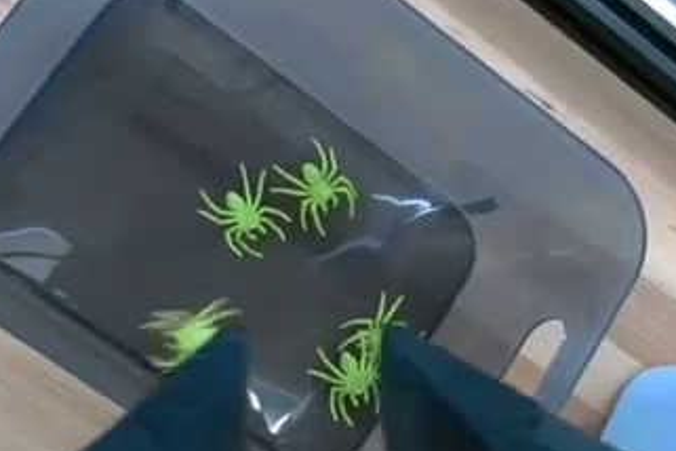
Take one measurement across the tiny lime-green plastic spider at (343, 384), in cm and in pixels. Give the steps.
Physical size ≈ 2.8 cm
Endpoints: (343, 350), (343, 422)
Size in the image = 422 - 350 = 72 px
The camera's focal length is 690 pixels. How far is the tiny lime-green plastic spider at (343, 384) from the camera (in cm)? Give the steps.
Depth = focal length · physical size / size in the image = 690 · 2.8 / 72 = 26.8 cm
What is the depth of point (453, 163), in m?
0.265
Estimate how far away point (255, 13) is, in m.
0.253
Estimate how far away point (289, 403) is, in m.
0.259
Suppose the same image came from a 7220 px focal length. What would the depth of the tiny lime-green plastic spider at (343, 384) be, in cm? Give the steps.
Depth = focal length · physical size / size in the image = 7220 · 2.8 / 72 = 280.8 cm
